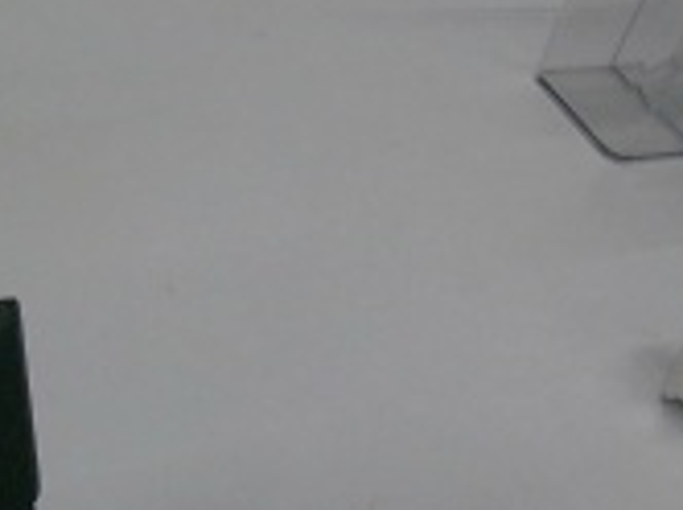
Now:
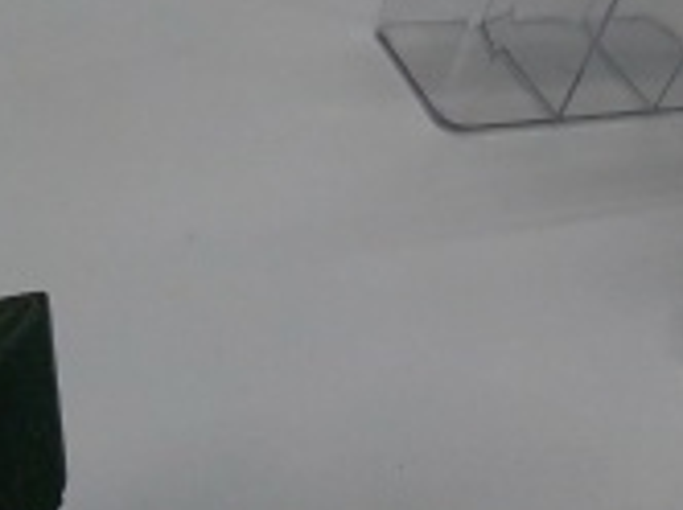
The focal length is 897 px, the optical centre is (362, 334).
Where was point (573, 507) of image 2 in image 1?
out of view
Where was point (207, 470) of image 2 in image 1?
[182, 509]
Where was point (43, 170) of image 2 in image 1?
[24, 219]
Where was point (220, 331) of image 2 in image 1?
[194, 374]
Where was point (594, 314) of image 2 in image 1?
[556, 356]
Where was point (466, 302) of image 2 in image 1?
[433, 345]
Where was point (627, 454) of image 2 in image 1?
[587, 491]
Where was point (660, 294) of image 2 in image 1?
[619, 336]
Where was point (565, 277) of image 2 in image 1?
[528, 320]
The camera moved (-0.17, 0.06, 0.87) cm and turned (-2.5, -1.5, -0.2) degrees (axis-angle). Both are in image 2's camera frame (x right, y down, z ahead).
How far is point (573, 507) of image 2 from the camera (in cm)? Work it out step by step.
Same point in image 1: out of view, so can't triangulate
Estimated depth ≈ 20.0 cm
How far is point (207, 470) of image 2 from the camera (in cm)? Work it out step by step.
Same point in image 1: (182, 509)
Lens distortion: small
With the camera's turn undone = (182, 509) rotated by (2.5, 1.5, 0.2) degrees = (207, 467)
Disparity in y = 467 − 470 = -3 px, too small to triangulate
Estimated depth ≈ 18.6 cm
